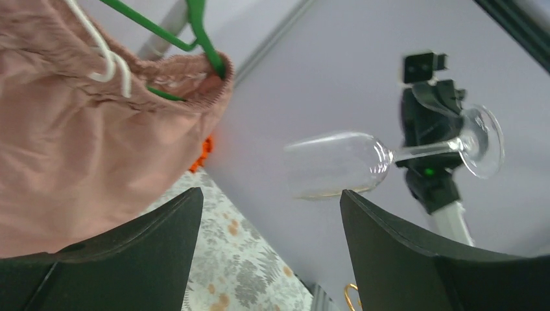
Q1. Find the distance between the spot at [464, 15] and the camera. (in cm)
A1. 79.2

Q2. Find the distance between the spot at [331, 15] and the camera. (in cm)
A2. 88.1

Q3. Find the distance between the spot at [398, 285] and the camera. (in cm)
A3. 8.1

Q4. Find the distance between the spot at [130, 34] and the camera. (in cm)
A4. 26.2

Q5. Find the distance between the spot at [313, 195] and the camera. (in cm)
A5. 26.5

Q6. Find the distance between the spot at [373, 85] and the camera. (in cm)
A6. 88.2

